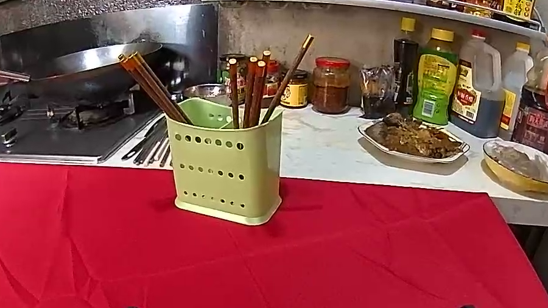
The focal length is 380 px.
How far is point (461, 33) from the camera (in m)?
0.801
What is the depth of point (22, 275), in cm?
36.5
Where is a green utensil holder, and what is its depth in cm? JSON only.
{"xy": [227, 170], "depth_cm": 45.5}
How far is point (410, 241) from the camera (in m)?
0.468
